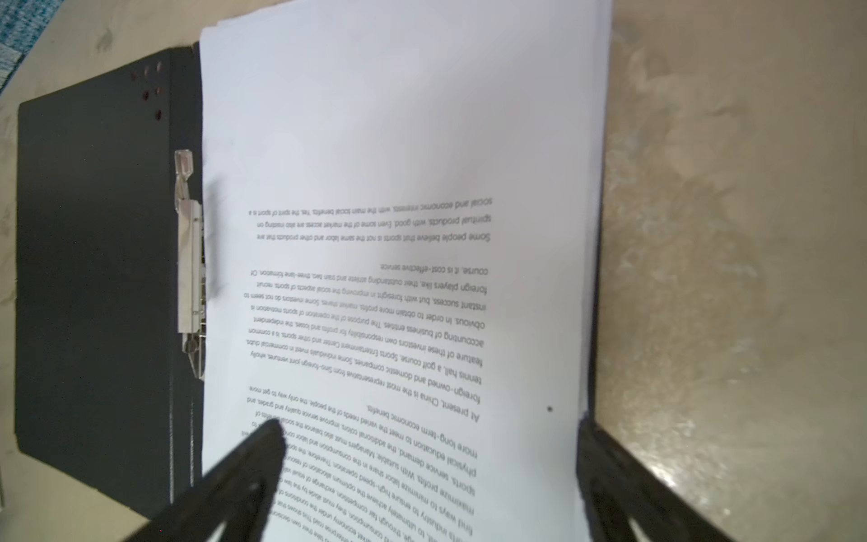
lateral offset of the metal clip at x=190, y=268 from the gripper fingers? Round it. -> left: 13 cm
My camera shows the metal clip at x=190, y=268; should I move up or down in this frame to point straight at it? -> up
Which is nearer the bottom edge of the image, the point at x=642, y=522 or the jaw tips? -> the point at x=642, y=522
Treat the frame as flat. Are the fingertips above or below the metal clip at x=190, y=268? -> below
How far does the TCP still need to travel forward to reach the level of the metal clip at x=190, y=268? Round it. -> approximately 9 cm
